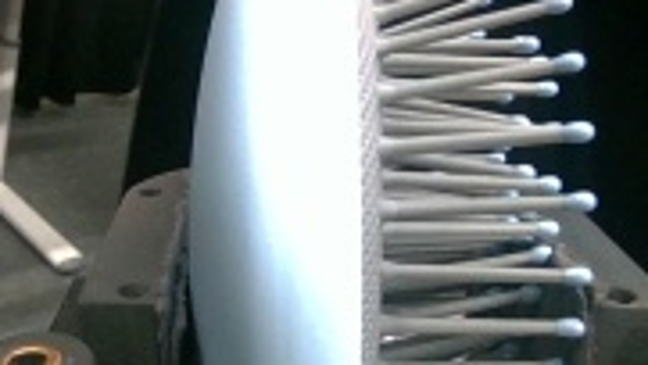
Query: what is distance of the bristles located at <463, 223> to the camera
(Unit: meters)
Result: 0.093 m
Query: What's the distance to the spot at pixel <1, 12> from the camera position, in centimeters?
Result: 162.8 cm
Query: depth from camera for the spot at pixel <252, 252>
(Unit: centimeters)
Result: 7.4 cm
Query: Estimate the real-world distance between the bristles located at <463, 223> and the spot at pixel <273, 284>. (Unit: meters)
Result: 0.029 m
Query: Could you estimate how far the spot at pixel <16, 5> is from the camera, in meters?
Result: 1.630 m
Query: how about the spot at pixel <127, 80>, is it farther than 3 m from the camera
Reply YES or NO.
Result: NO
